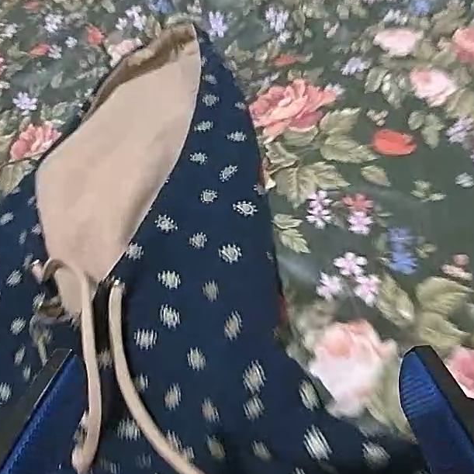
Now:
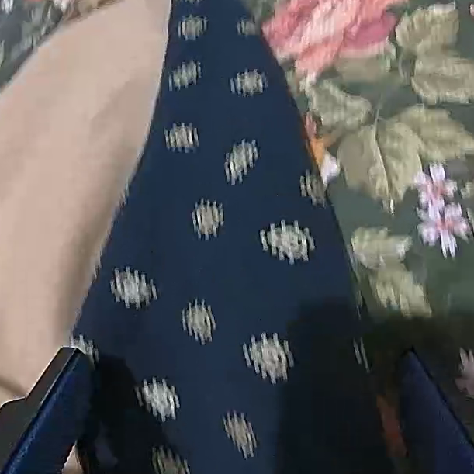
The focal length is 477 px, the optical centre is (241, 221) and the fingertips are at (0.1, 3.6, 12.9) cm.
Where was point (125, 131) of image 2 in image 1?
[165, 150]
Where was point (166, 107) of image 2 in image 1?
[191, 141]
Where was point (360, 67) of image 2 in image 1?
[297, 137]
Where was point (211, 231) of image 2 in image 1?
[209, 202]
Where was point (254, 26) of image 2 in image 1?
[244, 105]
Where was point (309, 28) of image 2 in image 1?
[274, 111]
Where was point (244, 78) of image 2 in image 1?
[235, 134]
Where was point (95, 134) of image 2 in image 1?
[146, 148]
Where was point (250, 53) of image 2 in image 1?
[240, 120]
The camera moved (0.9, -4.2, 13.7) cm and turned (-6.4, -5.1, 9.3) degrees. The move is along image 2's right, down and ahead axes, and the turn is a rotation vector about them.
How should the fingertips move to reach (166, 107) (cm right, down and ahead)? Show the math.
Match in image 1: (191, 141)
Lens distortion: small
Corrected for the turn = (191, 141) rotated by (6.4, 5.1, -9.3) degrees = (216, 92)
Disparity in x = 216 - 166 = 50 px
Pixels from centre = 216 - 241 = -25 px
Depth = (focal length × move right - pixels from centre × move ahead) / disparity = (477 × 0.9 - (-25) × 13.7) / 50 = (429.3 - (-342.5)) / 50 = 771.8 / 50 = 15.4 cm
Right of the camera = (x - centre x) × depth / focal length = (166 - 241) × 15.4 / 477 = -2.4 cm
Down from the camera = (y - centre y) × depth / focal length = (107 - 221) × 15.4 / 477 = -3.7 cm
From the fingertips = (right, down, depth) - fingertips = (-2.4, -3.7, 15.4) - (0.1, 3.6, 12.9) = (-2.5, -7.3, 2.5) cm
Between the fingers? no
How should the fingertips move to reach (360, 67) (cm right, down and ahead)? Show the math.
Match in image 1: (297, 137)
Lens distortion: too large to triangulate
Depth ≈ 15.2 cm
Right of the camera ≈ 4.0 cm
Down from the camera ≈ -5.2 cm
From the fingertips = (right, down, depth) - fingertips = (4.0, -5.2, 15.2) - (0.1, 3.6, 12.9) = (3.9, -8.8, 2.3) cm
Between the fingers? no
